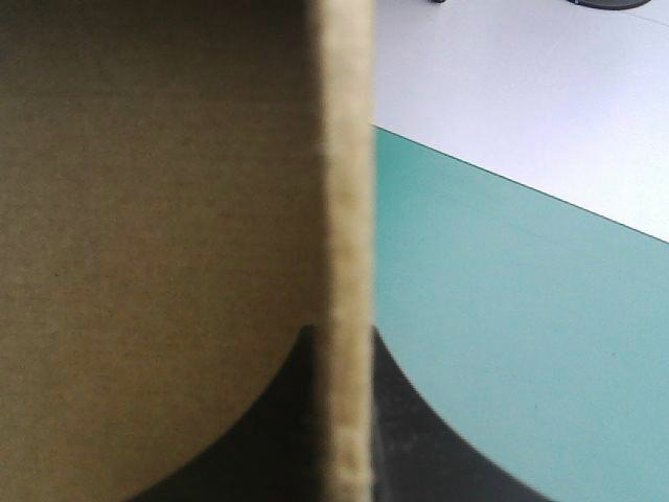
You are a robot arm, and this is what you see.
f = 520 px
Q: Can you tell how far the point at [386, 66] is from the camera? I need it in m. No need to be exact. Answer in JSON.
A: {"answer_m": 1.89}
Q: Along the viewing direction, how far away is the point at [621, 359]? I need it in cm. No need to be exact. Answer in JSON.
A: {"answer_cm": 45}
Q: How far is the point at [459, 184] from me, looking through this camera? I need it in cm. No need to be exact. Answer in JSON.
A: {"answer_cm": 55}
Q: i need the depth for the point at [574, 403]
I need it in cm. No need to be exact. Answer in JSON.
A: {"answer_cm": 43}
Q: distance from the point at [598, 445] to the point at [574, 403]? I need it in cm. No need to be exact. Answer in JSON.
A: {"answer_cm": 3}
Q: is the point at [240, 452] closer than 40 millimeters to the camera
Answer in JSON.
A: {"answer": false}
